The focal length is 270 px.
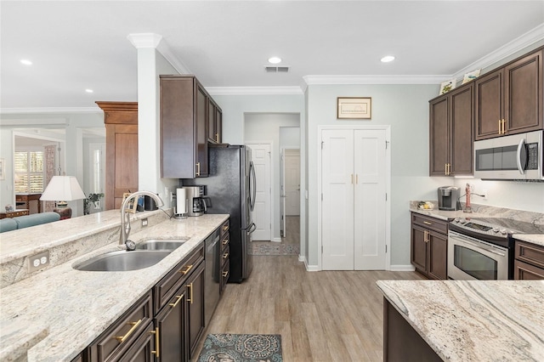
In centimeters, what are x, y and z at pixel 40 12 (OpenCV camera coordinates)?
(-193, -140, 224)

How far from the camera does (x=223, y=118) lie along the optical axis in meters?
4.21

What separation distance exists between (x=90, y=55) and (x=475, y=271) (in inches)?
183

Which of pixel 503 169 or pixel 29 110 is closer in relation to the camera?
pixel 503 169

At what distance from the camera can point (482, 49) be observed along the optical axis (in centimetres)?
295

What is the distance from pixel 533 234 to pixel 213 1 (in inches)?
123

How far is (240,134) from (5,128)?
5.35 meters

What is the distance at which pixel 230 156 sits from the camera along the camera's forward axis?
3.39 meters

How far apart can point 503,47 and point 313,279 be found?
3404mm

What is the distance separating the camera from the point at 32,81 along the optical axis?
394 cm

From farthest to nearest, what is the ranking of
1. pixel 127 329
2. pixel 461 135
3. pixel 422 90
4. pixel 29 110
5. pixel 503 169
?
1. pixel 29 110
2. pixel 422 90
3. pixel 461 135
4. pixel 503 169
5. pixel 127 329

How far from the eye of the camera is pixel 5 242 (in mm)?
1448

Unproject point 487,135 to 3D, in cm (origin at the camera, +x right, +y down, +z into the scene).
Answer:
(226, -48, 282)

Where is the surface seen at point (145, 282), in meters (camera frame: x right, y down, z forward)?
(-0.58, 0.47, 1.24)

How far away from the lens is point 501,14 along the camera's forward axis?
2293mm

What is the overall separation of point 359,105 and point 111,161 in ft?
11.3

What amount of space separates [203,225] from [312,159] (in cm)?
188

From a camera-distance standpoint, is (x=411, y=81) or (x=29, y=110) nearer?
(x=411, y=81)

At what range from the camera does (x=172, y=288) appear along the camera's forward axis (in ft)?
5.09

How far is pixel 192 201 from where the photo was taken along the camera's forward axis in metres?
3.21

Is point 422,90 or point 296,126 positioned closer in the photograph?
point 422,90

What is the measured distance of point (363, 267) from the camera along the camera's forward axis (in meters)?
3.83

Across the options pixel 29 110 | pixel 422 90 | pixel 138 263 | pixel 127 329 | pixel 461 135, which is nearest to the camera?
pixel 127 329
